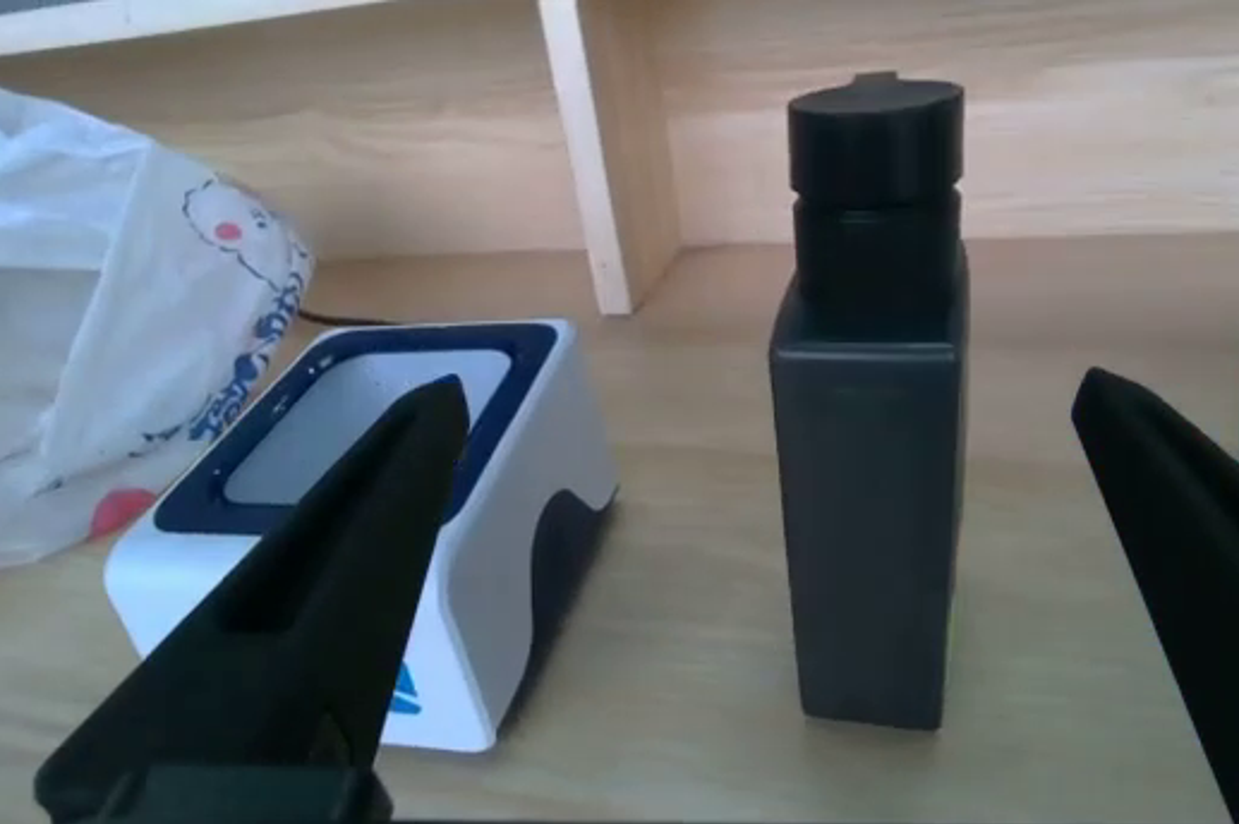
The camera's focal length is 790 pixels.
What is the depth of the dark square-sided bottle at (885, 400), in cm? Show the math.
Real span: about 3.5 cm
Endpoints: (774, 397), (965, 403)
Apparent span = sqrt((965 - 774)^2 + (403 - 397)^2) = 191 px
Distance = focal length * real span / apparent span = 790 * 3.5 / 191 = 14.5 cm
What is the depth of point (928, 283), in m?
0.144
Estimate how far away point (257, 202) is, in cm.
41.7
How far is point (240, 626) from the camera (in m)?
0.076
